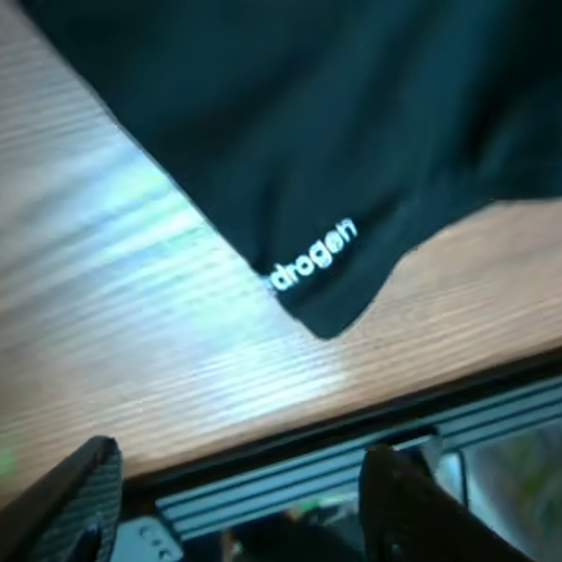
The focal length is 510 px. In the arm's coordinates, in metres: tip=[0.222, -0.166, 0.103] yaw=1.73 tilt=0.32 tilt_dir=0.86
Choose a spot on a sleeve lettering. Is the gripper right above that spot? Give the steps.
Sleeve lettering: pixel (309, 260)
Going straight down, the gripper lands at: (174, 176)
Gap right in the picture: about 0.050 m
Gap up in the picture: about -0.037 m
Picture right, in the arm's axes = (cos(yaw), sin(yaw)) = (cos(1.73), sin(1.73)) = (-0.159, 0.987)
Picture up, in the arm's axes = (-sin(yaw), cos(yaw)) = (-0.987, -0.159)
Move = gap right * picture right + gap up * picture up = 0.050 * (-0.159, 0.987) + (-0.037) * (-0.987, -0.159) = (0.029, 0.055) m
Goal = tip + move = (0.222, -0.166) + (0.029, 0.055) = (0.251, -0.111) m
Distance to move = sqrt(0.029^2 + 0.055^2) = 0.062 m
Lined up (within 0.02 m)? 0.062 >= 0.02, so no
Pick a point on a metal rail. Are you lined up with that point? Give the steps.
Metal rail: pixel (493, 423)
Going straight down, the gripper lands at: (174, 176)
Gap right in the picture: about 0.183 m
Gap up in the picture: about -0.183 m
Picture right, in the arm's axes = (cos(yaw), sin(yaw)) = (cos(1.73), sin(1.73)) = (-0.159, 0.987)
Picture up, in the arm's axes = (-sin(yaw), cos(yaw)) = (-0.987, -0.159)
Move = gap right * picture right + gap up * picture up = 0.183 * (-0.159, 0.987) + (-0.183) * (-0.987, -0.159) = (0.152, 0.210) m
Goal = tip + move = (0.222, -0.166) + (0.152, 0.210) = (0.374, 0.044) m
Distance to move = sqrt(0.152^2 + 0.210^2) = 0.259 m
Lined up (within 0.02 m)? 0.259 >= 0.02, so no
